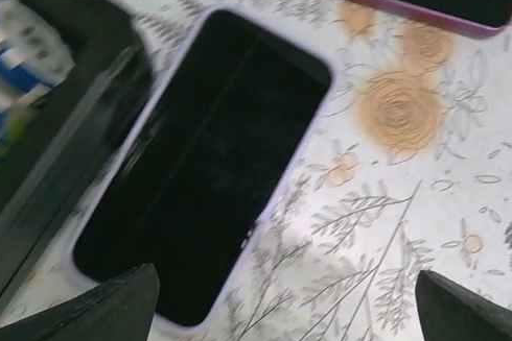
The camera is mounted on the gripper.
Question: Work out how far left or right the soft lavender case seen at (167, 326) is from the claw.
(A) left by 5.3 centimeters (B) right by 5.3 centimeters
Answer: (A)

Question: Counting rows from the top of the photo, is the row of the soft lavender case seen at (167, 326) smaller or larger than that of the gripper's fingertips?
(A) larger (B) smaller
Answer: (A)

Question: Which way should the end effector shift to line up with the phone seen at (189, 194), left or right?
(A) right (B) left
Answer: (B)

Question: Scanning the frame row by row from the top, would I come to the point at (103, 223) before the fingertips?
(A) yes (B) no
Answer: (A)

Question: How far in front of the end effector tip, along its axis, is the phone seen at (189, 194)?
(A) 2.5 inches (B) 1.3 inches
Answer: (A)

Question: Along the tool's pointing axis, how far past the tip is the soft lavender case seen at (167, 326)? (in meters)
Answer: 0.014 meters

